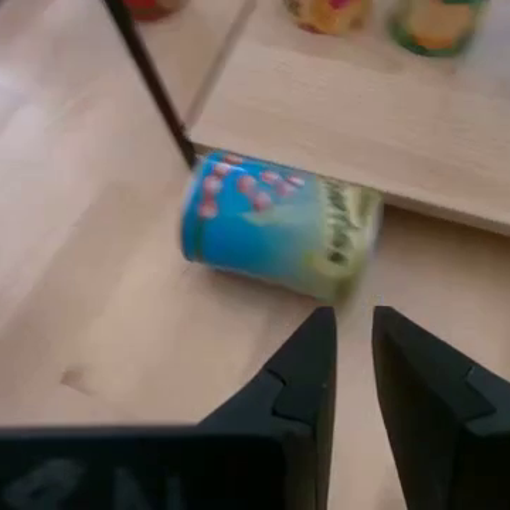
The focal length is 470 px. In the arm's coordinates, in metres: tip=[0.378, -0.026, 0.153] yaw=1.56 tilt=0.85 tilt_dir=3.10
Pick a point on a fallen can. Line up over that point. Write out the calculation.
Fallen can: at (278, 224)
Spot straight below the gripper: (325, 430)
Offset right in the picture ≈ -0.027 m
Offset up in the picture ≈ 0.090 m
Picture right, in the arm's axes = (cos(yaw), sin(yaw)) = (cos(1.56), sin(1.56)) = (0.011, 1.000)
Picture up, in the arm's axes = (-sin(yaw), cos(yaw)) = (-1.000, 0.011)
Move = offset right × picture right + offset up × picture up = -0.027 × (0.011, 1.000) + 0.090 × (-1.000, 0.011) = (-0.090, -0.026) m
Target = tip + move = (0.378, -0.026) + (-0.090, -0.026) = (0.288, -0.052) m
Distance to move = √((-0.090)² + (-0.026)²) = 0.094 m
Lined up before the move (within 0.02 m)? 0.094 ≥ 0.02, so no
